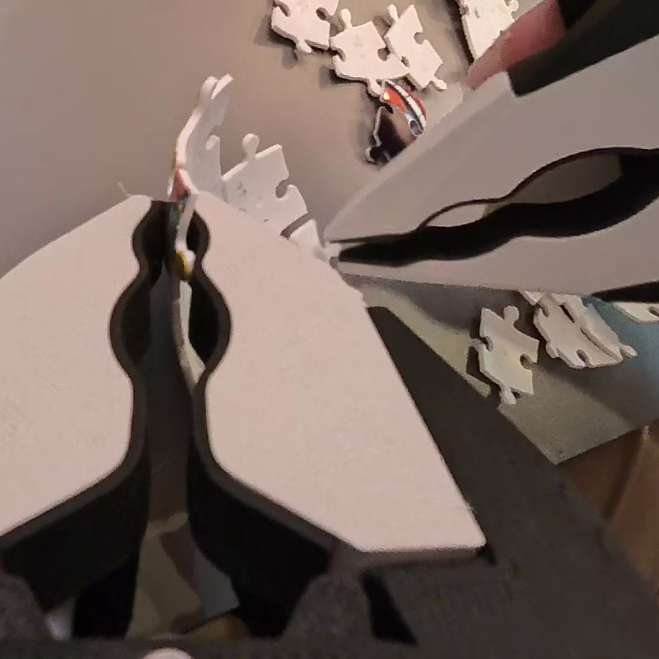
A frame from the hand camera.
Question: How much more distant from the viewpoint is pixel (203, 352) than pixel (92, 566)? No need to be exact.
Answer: Something like 3 centimeters.

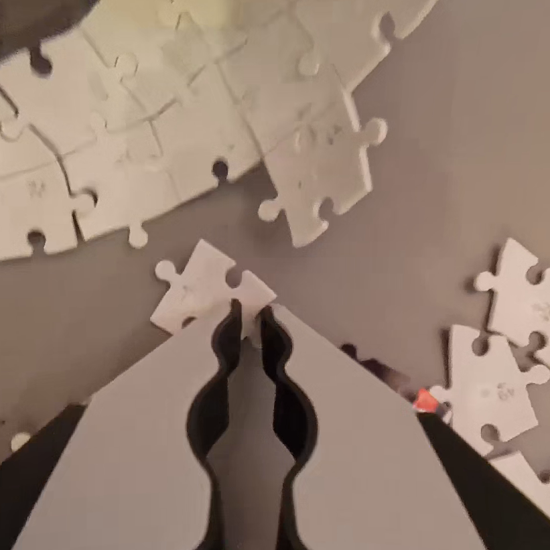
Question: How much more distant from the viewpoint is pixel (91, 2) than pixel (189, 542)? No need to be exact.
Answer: Something like 11 centimeters.

